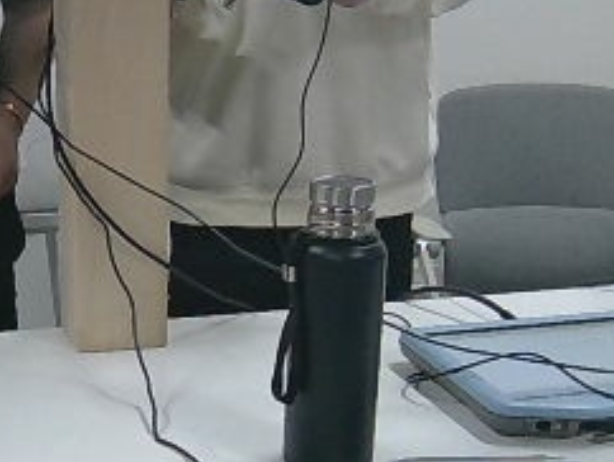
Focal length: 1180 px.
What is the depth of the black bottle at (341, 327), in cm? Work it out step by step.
Real span ≈ 6.7 cm
Endpoints: (289, 324), (380, 330)
Span in pixels = √((380 − 289)² + (330 − 324)²) = 91 px
Depth = focal length × real span / span in pixels = 1180 × 6.7 / 91 = 86.9 cm
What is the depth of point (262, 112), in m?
1.459
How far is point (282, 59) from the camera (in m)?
1.439
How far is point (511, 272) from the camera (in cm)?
234.0
